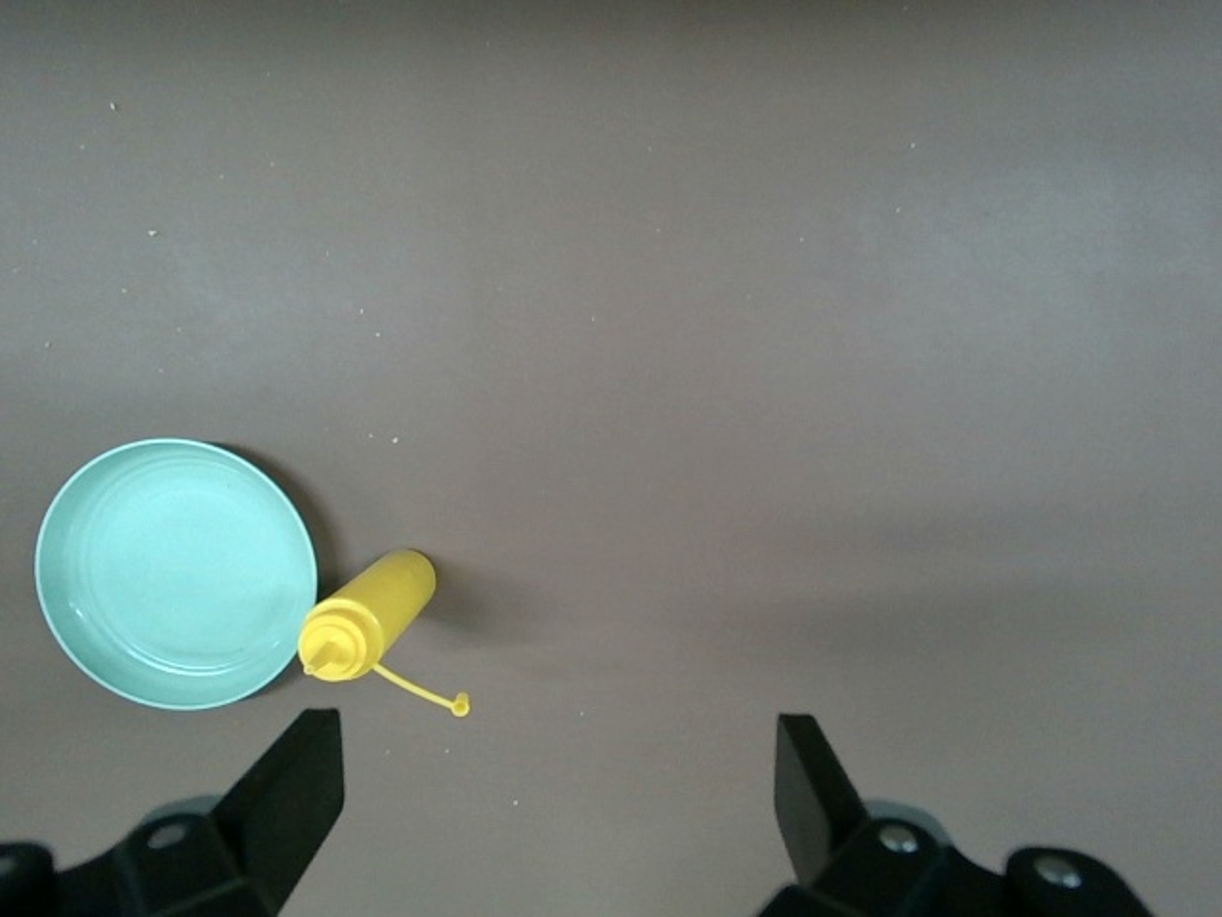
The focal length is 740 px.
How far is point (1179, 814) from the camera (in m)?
0.584
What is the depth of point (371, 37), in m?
0.508
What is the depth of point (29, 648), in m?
0.553
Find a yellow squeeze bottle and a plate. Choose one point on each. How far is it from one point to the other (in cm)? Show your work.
Yellow squeeze bottle: pixel (354, 625), depth ≈ 40.2 cm
Plate: pixel (176, 572), depth ≈ 54.2 cm
Offset in the image plane ≈ 18.2 cm
Depth offset = 54.2 - 40.2 = 14.0 cm
Distance = sqrt(offset in the image plane^2 + depth offset^2) = sqrt(18.2^2 + 14.0^2) = 23.0 cm
